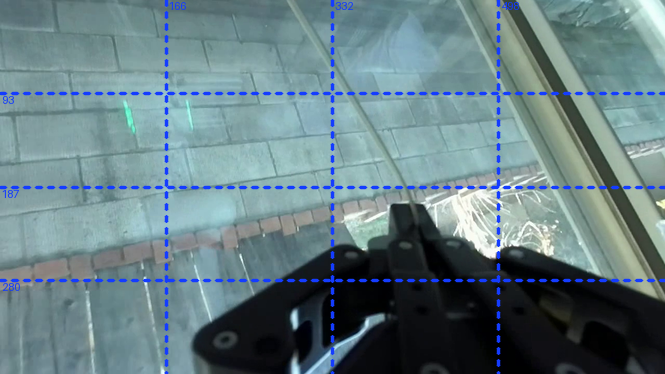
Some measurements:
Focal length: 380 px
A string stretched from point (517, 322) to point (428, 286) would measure 2 cm.
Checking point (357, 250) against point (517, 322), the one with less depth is point (517, 322).
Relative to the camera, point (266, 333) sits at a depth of 9 cm.
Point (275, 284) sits 11 cm from the camera.
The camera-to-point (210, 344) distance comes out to 8 cm.
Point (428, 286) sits 10 cm from the camera.
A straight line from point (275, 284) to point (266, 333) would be 2 cm long.
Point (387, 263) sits 12 cm from the camera.
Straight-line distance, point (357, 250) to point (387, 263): 1 cm.
